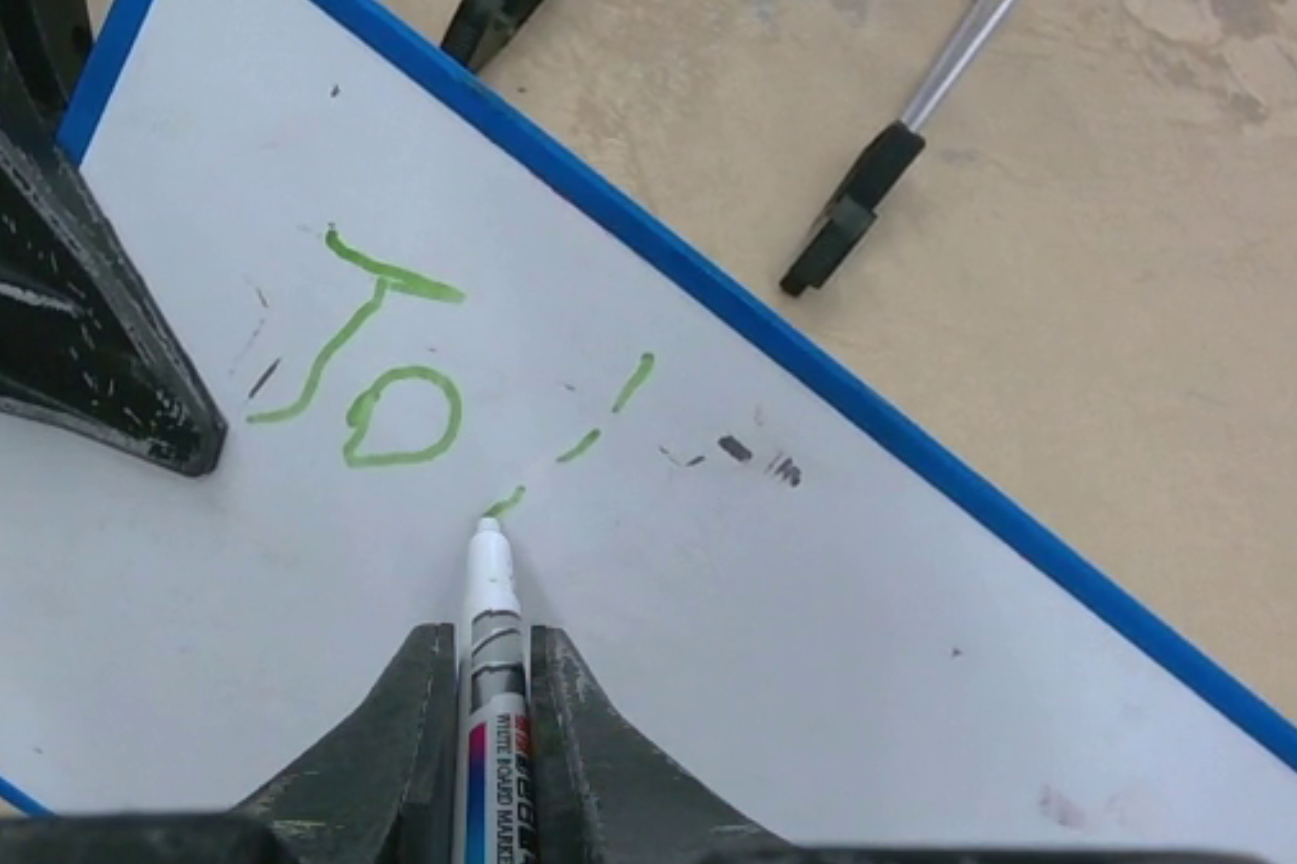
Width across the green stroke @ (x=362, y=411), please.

22 millimeters

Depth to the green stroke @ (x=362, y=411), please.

190 millimeters

